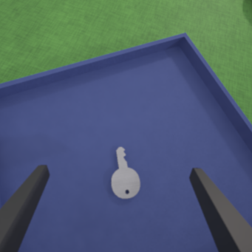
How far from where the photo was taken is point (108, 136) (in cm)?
16.6

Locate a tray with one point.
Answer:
(159, 143)

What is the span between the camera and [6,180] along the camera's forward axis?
0.138 m

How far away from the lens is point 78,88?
0.582 feet

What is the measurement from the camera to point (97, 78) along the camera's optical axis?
186 millimetres

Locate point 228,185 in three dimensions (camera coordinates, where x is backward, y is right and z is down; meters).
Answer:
(-0.170, 0.102, 0.060)

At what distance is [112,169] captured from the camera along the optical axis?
0.156m

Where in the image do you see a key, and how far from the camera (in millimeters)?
[124, 178], 152 millimeters

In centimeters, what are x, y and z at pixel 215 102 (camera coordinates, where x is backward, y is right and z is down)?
(-20.0, 10.6, -2.8)

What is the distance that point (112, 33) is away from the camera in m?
0.215

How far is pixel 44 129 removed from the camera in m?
0.157

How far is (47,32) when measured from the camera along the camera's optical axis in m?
0.200
